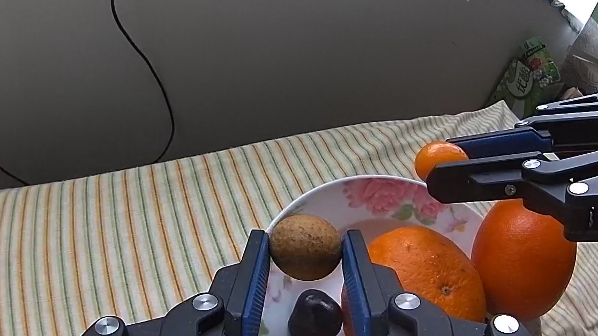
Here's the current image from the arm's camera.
The depth of the small brown fuzzy kiwi is 11.2 cm.
The range from the camera to the flowered plate is 19.9 cm.
In reality, the small brown fuzzy kiwi is 2.6 cm wide.
